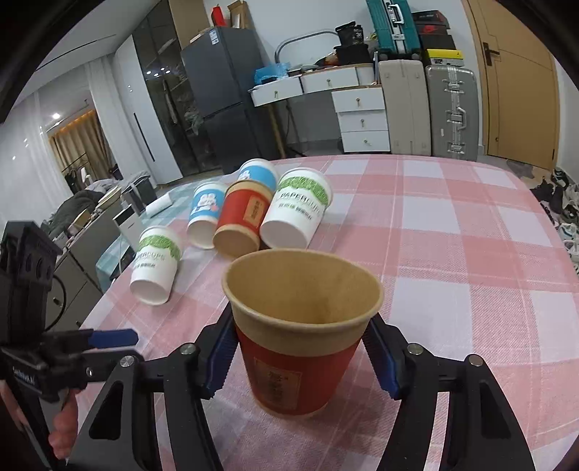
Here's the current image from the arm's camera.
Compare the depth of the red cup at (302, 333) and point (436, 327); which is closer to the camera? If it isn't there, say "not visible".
the red cup at (302, 333)
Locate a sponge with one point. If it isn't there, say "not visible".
not visible
